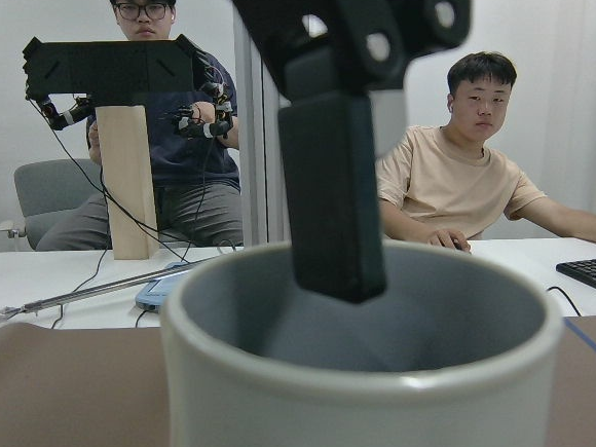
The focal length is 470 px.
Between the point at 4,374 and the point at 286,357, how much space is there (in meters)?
0.544

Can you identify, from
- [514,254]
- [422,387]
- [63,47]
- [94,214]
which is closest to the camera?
[422,387]

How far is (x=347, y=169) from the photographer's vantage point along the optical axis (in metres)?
0.121

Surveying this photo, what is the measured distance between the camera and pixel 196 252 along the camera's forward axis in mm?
1267

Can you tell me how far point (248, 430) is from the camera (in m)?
0.083

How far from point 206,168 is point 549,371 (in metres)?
1.568

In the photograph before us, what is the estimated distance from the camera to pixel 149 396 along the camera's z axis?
19.97 inches

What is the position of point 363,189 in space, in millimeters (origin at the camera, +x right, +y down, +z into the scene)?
(17, -9, 123)

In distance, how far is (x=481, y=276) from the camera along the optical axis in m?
0.133

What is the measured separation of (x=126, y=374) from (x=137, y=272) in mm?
650

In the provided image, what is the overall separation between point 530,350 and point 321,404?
45 mm

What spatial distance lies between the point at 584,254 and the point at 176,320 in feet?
4.471

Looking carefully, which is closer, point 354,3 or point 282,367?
point 282,367

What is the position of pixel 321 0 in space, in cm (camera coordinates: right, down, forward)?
(0.6, -5.6, 12.0)

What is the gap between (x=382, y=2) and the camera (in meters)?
0.124

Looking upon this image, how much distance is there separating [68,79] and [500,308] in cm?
125.2

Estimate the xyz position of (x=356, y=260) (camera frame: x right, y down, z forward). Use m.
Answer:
(0.015, 0.010, 0.123)

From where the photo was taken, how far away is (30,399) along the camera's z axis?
50.6 cm

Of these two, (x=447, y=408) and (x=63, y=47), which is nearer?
(x=447, y=408)

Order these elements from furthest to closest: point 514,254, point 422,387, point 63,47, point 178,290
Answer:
point 514,254 > point 63,47 > point 178,290 > point 422,387

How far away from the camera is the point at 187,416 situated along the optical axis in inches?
3.69

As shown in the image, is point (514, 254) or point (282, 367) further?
point (514, 254)

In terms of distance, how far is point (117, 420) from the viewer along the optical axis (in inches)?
18.49
